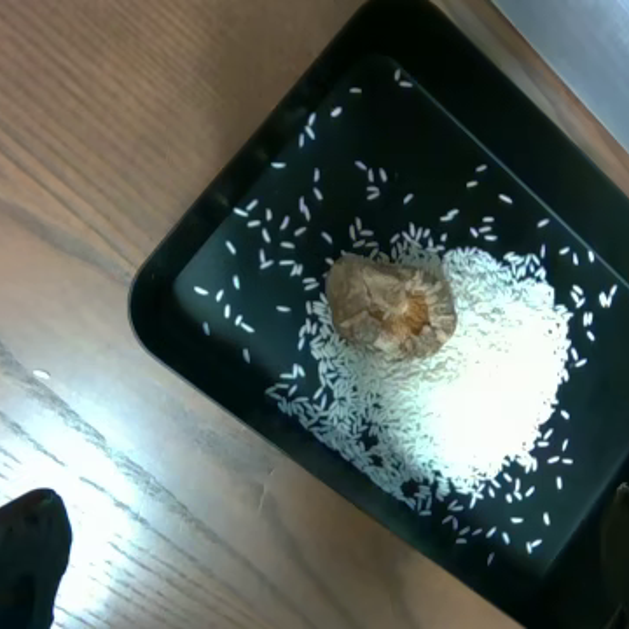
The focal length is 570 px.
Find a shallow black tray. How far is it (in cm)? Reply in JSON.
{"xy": [444, 124], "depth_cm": 28.1}
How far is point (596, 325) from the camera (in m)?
0.31
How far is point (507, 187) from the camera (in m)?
0.29
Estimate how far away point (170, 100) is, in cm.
25.6
